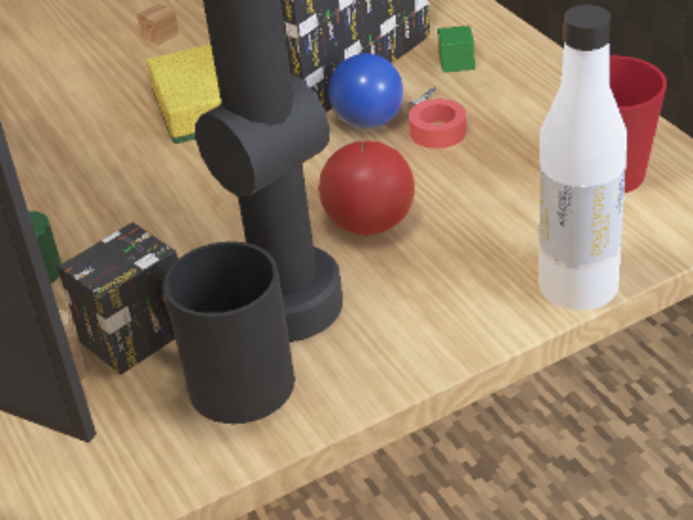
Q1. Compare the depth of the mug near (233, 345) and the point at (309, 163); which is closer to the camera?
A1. The mug near (233, 345)

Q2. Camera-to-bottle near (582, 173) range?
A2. Approx. 35.0 inches

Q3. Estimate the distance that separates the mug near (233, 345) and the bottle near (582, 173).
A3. Approx. 10.3 inches

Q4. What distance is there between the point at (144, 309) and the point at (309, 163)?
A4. Approx. 10.0 inches

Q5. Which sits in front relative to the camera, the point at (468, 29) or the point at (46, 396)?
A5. The point at (46, 396)

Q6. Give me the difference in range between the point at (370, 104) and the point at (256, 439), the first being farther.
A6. Approx. 9.2 inches

